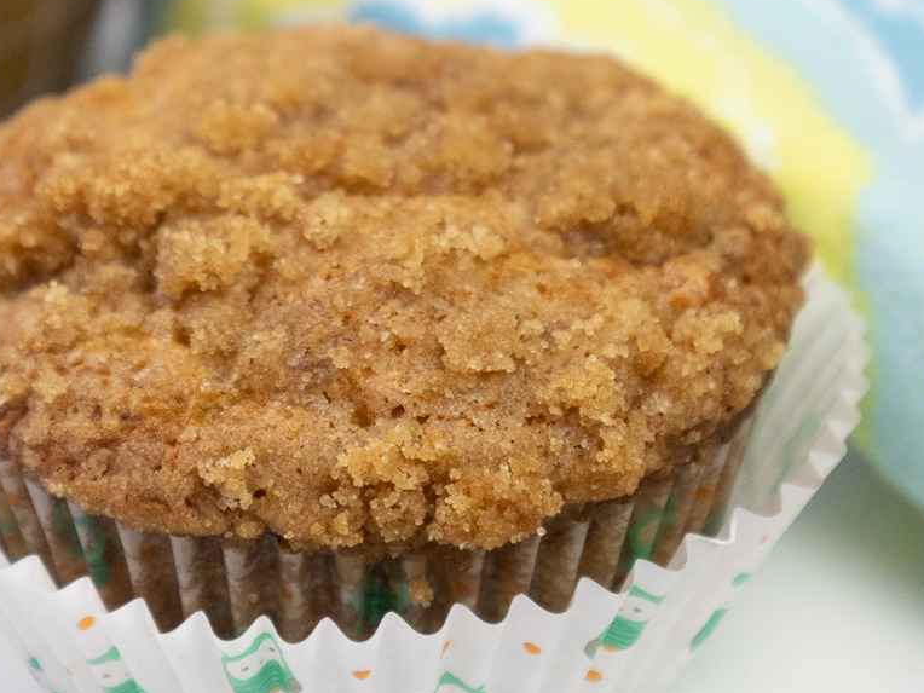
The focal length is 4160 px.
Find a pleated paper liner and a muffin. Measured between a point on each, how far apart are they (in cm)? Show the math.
Pleated paper liner: pixel (386, 663), depth ≈ 31.2 cm
Muffin: pixel (356, 404), depth ≈ 30.9 cm
Difference across the image ≈ 2.0 cm
Depth difference = 31.2 - 30.9 = 0.3 cm
Distance = √(difference across the image² + depth difference²) = √(2.0² + 0.3²) = 2.0 cm
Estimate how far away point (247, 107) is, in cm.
33.5
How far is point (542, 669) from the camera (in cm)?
31.6
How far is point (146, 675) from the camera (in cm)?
31.7
